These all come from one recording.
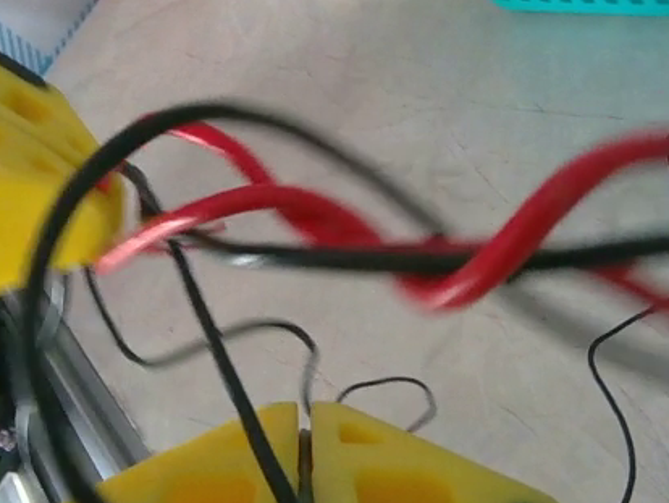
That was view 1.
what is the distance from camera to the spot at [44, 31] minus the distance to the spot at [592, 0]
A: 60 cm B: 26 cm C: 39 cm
C
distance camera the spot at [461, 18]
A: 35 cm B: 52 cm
A
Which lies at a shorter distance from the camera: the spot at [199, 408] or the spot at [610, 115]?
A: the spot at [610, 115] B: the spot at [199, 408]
A
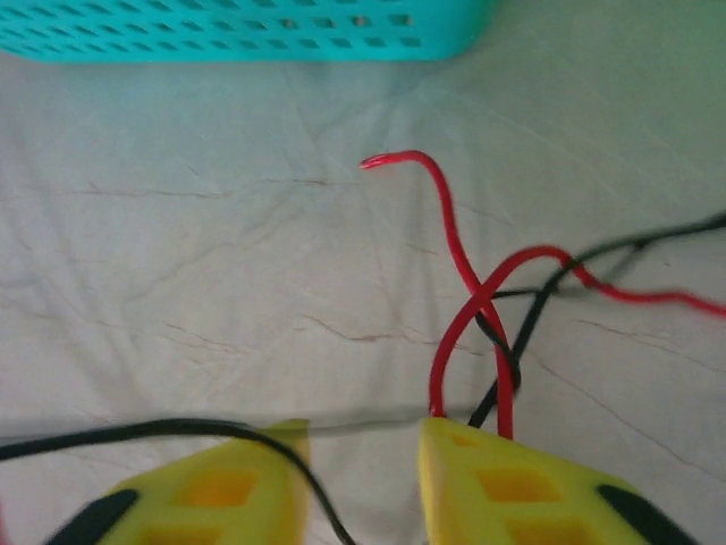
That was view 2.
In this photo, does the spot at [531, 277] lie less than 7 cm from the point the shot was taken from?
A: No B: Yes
A
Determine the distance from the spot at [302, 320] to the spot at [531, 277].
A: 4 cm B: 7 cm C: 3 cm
B
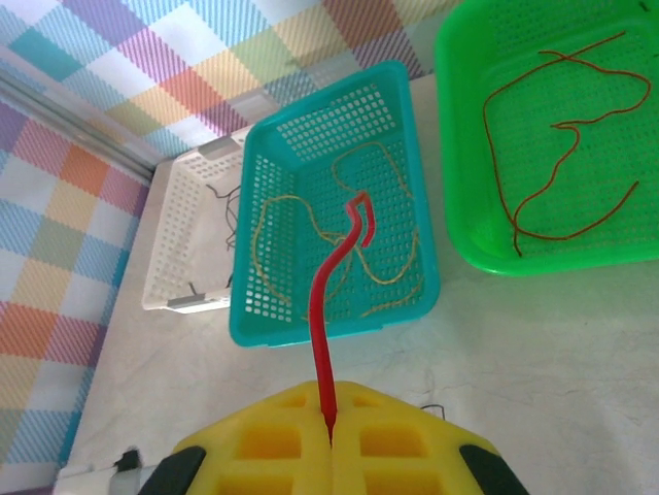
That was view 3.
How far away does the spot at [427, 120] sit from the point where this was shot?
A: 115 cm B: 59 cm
B
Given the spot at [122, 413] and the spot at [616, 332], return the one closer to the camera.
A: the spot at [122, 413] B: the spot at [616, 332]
B
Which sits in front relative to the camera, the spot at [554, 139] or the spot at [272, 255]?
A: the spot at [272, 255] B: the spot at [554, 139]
B
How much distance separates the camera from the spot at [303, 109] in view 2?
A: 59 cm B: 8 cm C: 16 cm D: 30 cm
C
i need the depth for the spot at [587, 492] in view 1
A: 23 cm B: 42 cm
A
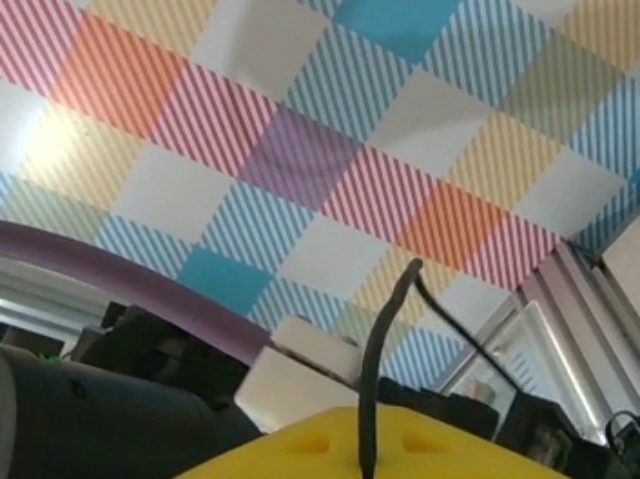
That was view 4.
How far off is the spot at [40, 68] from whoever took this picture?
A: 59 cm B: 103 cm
A
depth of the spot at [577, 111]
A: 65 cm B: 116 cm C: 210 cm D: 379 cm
A
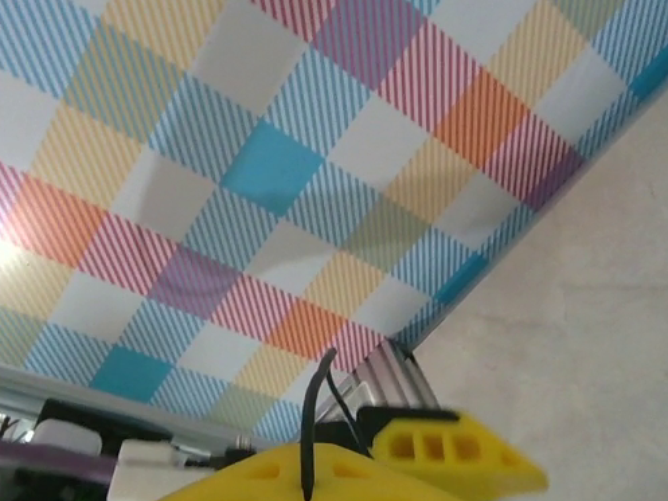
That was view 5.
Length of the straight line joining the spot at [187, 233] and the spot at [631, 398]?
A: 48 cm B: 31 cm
A
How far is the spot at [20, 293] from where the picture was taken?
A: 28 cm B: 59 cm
B
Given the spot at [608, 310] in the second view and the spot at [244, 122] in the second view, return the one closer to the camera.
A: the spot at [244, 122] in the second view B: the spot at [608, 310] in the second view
B
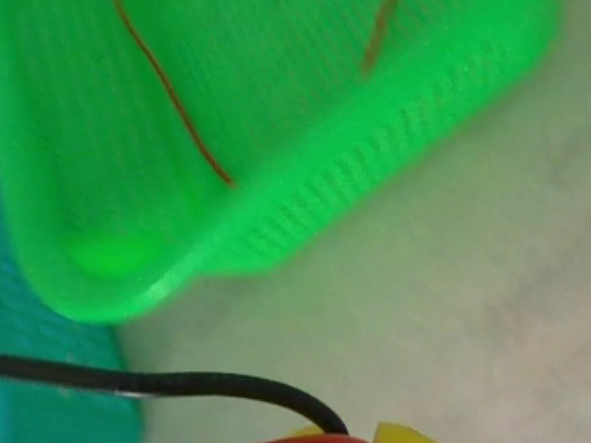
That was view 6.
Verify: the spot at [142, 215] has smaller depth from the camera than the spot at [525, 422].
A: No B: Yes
A
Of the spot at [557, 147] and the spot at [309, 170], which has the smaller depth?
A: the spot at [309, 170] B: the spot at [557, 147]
A
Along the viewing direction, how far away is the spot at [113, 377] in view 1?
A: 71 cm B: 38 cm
B
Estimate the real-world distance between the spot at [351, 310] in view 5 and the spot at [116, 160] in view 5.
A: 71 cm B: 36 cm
B
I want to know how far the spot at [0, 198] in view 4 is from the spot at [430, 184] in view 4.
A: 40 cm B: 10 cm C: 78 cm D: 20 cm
A
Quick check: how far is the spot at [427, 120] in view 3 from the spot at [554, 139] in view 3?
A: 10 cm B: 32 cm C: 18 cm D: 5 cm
C
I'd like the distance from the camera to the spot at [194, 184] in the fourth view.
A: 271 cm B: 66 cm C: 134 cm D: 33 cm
B
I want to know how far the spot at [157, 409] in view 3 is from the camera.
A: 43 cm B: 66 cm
B
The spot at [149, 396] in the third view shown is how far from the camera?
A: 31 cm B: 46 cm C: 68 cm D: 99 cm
C
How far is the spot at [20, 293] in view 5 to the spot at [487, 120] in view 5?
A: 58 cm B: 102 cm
A
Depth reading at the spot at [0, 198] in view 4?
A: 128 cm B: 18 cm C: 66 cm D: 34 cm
C
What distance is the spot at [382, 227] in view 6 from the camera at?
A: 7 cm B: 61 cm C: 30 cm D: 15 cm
C
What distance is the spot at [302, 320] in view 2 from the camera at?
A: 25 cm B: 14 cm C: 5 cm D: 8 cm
B
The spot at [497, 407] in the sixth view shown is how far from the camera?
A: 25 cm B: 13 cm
A
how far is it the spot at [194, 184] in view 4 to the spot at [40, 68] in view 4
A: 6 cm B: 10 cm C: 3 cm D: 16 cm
D
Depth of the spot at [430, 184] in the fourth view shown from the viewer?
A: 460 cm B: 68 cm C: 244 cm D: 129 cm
B
